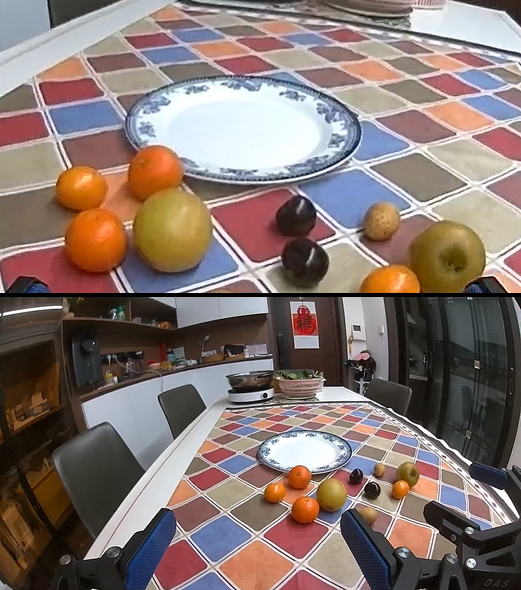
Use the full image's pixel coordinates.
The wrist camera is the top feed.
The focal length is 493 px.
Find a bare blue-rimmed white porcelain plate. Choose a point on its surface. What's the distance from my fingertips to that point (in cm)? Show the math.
Where the fingertips would meet: at (260, 270), depth: about 12.9 cm
Bare blue-rimmed white porcelain plate: at (244, 130), depth: about 46.4 cm
Ahead = object depth - fingertip depth = 46.4 - 12.9 = 33.5 cm
Right of the fingertips: about -1.2 cm
Down from the fingertips: about -4.1 cm
Total distance = sqrt(ahead^2 + right^2 + down^2) = sqrt(33.5^2 + (-1.2)^2 + (-4.1)^2) = 33.8 cm
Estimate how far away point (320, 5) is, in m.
1.012
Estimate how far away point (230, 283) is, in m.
0.287
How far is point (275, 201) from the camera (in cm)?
36.6
